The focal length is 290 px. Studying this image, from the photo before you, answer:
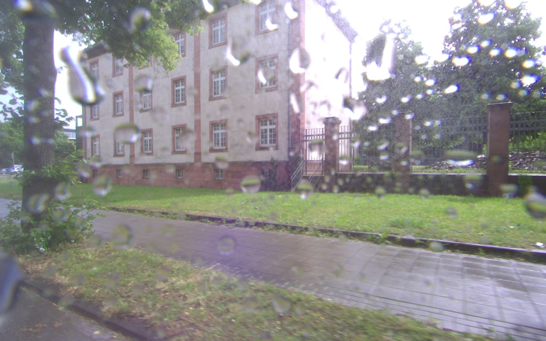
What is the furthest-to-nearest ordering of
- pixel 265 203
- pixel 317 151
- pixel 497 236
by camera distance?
pixel 317 151 → pixel 265 203 → pixel 497 236

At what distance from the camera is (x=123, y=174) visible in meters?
25.0

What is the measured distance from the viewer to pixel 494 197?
458 inches

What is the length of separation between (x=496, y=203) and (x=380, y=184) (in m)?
4.99

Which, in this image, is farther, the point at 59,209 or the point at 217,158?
the point at 217,158

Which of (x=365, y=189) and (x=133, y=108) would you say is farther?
(x=133, y=108)

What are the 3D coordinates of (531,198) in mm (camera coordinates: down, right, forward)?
(1003, 9770, 11108)

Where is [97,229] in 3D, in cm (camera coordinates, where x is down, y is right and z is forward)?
(134, -413, 693)

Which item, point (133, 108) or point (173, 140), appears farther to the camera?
point (133, 108)

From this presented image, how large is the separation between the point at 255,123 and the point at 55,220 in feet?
43.8

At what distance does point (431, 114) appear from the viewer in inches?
1095

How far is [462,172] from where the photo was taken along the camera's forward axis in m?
12.6

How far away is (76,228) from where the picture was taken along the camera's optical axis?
5216 mm

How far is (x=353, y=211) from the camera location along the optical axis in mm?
7864

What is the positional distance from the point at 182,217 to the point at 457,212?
714cm

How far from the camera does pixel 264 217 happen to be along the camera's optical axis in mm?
7474

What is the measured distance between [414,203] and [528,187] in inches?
213

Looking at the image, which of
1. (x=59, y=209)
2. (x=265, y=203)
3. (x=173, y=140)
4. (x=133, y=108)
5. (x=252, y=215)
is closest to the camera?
(x=59, y=209)

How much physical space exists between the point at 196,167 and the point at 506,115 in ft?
56.0

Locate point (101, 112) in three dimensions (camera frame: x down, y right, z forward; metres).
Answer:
(-5.07, -15.49, 26.74)

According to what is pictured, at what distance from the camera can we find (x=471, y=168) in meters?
14.4

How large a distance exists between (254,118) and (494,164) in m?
12.0

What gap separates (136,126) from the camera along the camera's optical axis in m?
24.0
